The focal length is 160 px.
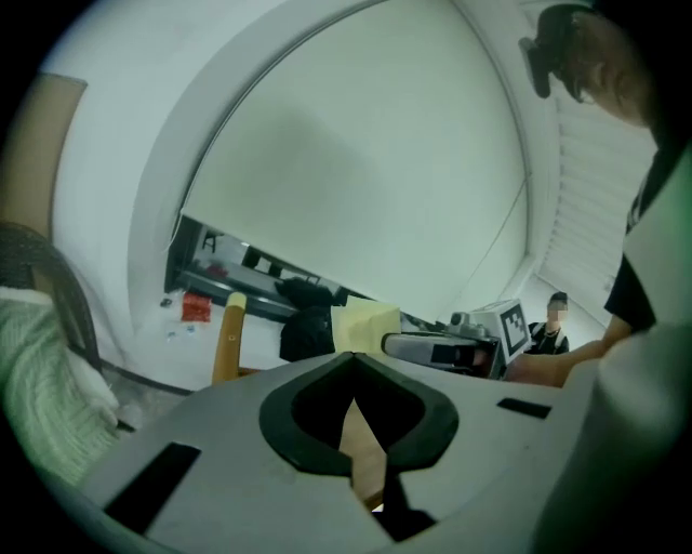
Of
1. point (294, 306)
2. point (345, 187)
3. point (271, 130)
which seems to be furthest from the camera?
point (294, 306)

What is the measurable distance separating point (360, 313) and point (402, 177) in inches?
24.65

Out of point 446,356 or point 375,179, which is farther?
point 375,179

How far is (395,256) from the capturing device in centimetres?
75.9

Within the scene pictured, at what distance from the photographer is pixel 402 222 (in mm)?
685

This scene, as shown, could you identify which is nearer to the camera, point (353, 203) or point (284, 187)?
point (284, 187)

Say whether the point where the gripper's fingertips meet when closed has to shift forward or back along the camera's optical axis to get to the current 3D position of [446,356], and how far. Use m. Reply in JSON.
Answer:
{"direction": "forward", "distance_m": 0.038}

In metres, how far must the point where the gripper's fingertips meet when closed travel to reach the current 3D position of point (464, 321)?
0.171

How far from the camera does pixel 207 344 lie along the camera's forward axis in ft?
1.450

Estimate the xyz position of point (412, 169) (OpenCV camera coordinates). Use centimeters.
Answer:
(25.7, -43.4, 57.9)

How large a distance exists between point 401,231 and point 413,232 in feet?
0.250

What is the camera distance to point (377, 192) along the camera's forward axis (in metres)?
0.575

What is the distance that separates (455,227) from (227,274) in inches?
52.52

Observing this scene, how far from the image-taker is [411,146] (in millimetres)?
527

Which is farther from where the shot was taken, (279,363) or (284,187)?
(279,363)

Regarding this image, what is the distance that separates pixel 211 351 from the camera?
0.437 m

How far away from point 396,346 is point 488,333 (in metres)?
0.113

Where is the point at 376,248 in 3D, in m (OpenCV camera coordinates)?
(0.116, -0.115, 0.693)

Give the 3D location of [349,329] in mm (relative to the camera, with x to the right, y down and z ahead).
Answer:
(0, 59, 172)

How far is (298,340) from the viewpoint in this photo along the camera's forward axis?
676 mm

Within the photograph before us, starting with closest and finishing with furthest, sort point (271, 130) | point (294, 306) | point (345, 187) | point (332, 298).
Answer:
point (271, 130)
point (345, 187)
point (294, 306)
point (332, 298)

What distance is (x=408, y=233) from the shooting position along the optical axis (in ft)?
2.371

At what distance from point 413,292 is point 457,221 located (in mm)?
504

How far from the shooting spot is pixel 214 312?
56.7 cm

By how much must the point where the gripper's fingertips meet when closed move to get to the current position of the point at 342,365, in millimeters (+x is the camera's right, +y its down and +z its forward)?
(-13, 2, -17)

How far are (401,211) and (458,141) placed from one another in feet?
1.681

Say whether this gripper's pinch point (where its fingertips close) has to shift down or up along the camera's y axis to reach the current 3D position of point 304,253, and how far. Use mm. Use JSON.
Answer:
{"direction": "up", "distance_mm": 130}
